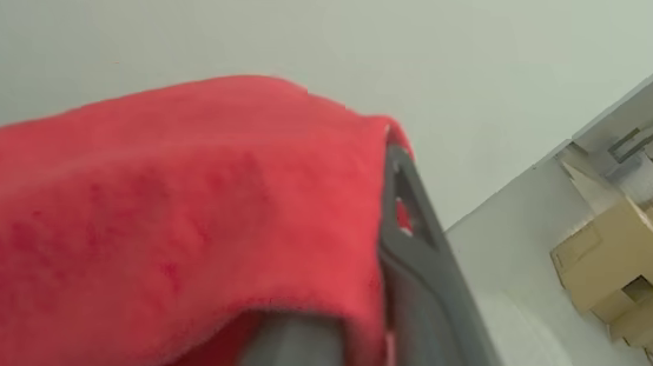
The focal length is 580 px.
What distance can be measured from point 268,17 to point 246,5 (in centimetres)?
2.9

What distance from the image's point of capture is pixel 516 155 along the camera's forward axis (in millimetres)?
1018

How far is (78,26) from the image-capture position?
0.557 meters

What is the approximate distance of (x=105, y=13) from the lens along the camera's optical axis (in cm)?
55.5

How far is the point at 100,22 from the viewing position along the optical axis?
1.843ft

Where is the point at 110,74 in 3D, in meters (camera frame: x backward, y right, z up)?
(-0.614, -0.231, 0.116)

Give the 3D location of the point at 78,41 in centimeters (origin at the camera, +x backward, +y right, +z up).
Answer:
(-57.0, -24.8, 14.1)

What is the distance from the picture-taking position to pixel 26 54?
1.852 feet

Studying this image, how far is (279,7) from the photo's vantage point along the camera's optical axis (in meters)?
0.615

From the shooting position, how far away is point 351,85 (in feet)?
2.443

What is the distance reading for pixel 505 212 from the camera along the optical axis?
241.1cm

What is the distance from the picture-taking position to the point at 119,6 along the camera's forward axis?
0.553 meters

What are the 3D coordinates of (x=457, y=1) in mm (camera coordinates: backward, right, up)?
(-686, 162, 223)
